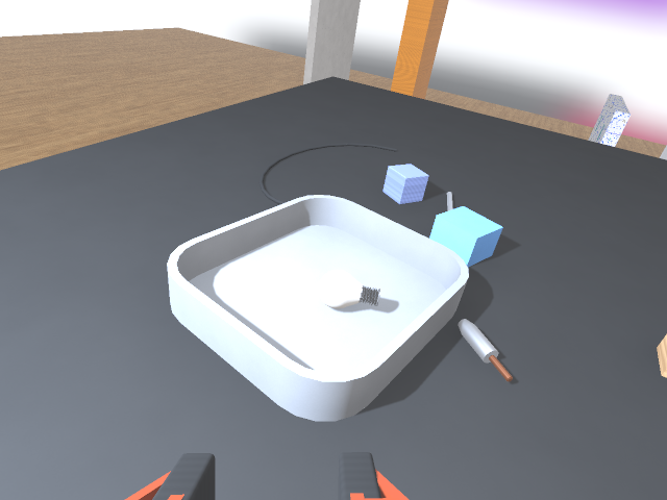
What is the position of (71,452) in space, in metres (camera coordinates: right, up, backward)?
(-0.112, -0.086, -0.187)

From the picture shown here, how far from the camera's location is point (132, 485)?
0.180 meters

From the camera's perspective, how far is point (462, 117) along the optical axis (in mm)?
766

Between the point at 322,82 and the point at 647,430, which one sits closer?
the point at 647,430

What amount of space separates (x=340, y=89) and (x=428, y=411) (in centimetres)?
70.2

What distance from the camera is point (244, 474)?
0.190m

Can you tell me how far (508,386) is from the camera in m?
0.253

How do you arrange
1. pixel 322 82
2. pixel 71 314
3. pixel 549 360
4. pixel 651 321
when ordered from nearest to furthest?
1. pixel 71 314
2. pixel 549 360
3. pixel 651 321
4. pixel 322 82

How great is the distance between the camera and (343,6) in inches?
97.00

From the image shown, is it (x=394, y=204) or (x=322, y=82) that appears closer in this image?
(x=394, y=204)

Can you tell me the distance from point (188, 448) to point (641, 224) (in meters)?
0.503

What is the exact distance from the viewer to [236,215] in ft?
1.230

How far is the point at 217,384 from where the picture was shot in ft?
0.744

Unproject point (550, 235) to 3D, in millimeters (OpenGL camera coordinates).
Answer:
(210, 14, -424)

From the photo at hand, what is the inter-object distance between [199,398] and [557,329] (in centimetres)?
23.8

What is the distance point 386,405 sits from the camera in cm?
23.0

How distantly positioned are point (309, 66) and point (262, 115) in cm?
195.1
